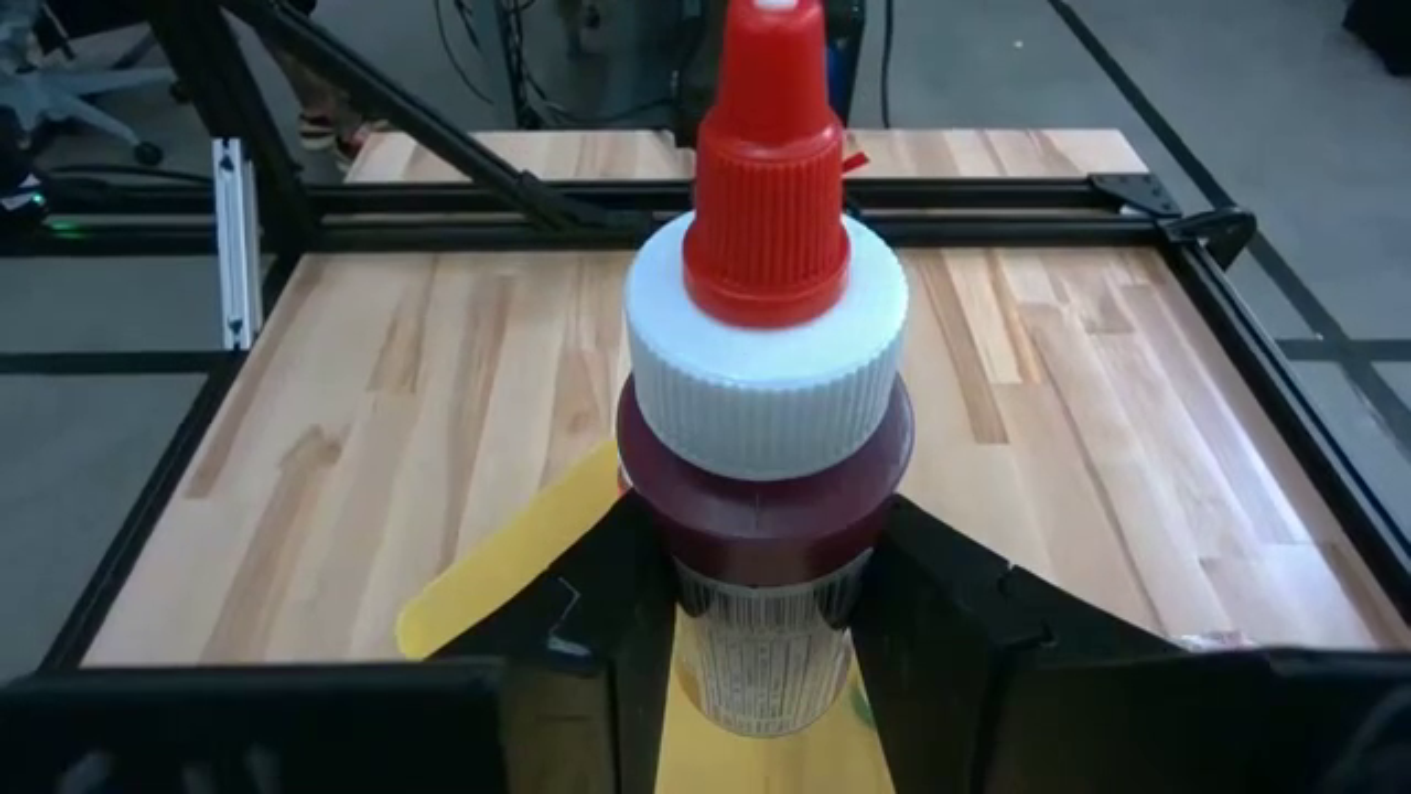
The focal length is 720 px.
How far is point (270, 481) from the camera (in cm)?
45.4
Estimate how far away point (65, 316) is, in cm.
178.2
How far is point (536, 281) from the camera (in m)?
0.578
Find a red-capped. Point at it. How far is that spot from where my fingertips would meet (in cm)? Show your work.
Where the fingertips would meet: pixel (770, 516), depth ≈ 10.9 cm
Red-capped: pixel (766, 239), depth ≈ 5.7 cm
Forward = object depth - fingertip depth = 5.7 - 10.9 = -5.2 cm
Right of the fingertips ≈ -0.5 cm
Down from the fingertips ≈ -3.1 cm
Distance = √(forward² + right² + down²) = √((-5.2)² + (-0.5)² + (-3.1)²) = 6.1 cm
